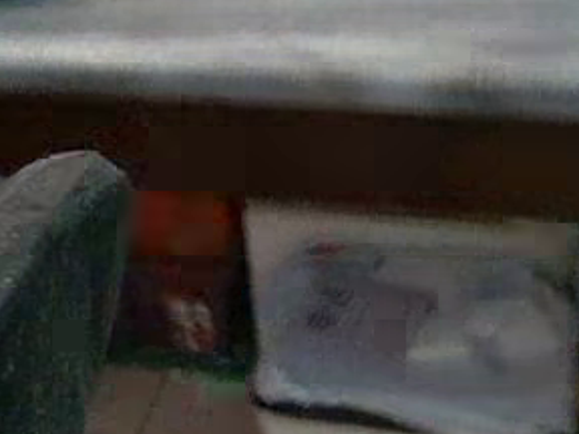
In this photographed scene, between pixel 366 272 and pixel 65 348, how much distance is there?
83.5cm

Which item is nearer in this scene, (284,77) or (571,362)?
(284,77)

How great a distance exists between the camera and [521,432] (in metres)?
0.762

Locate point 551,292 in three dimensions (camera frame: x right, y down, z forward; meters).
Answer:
(0.276, 0.078, 0.859)

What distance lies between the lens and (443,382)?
0.792 meters

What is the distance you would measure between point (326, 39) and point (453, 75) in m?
0.063

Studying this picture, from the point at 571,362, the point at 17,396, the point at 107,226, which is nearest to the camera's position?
the point at 17,396

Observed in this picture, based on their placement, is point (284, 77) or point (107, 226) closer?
point (107, 226)

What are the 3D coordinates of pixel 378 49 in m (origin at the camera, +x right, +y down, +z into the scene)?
(0.038, -0.072, 0.342)

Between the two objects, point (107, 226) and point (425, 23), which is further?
point (425, 23)

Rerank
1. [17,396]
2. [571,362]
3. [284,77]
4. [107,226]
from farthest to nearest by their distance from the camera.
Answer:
1. [571,362]
2. [284,77]
3. [107,226]
4. [17,396]

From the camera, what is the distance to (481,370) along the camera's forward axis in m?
0.796

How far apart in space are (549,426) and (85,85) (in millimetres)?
575

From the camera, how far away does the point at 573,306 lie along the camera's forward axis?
0.858 metres

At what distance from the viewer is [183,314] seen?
1.111 metres

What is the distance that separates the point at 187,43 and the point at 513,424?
546mm

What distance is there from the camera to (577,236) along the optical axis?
889 mm

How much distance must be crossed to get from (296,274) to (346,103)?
0.592 m

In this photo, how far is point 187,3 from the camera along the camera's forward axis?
399mm

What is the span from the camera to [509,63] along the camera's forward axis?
325mm

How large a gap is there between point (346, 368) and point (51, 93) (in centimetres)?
52.0

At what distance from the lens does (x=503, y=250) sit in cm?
91.0

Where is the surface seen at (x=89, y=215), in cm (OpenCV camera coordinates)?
(-2.1, 0.0, 8.6)
